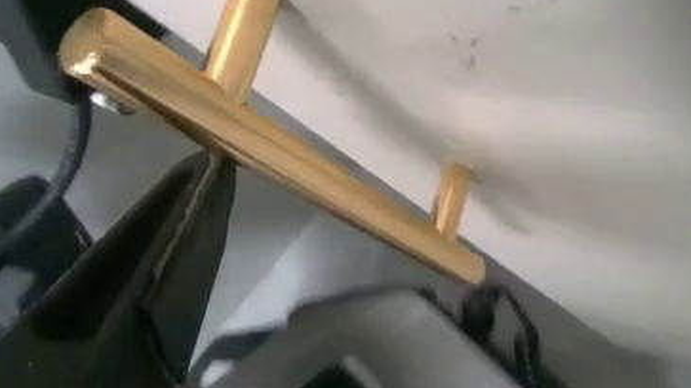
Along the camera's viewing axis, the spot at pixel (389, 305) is 0.648 metres out.
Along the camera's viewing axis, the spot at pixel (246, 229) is 1.008 metres out.
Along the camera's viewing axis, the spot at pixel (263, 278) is 1.082 metres out.
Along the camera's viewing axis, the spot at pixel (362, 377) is 0.631 metres out.
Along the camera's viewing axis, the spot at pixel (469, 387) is 0.571 metres out.
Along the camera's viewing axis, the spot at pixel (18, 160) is 0.792 metres out.
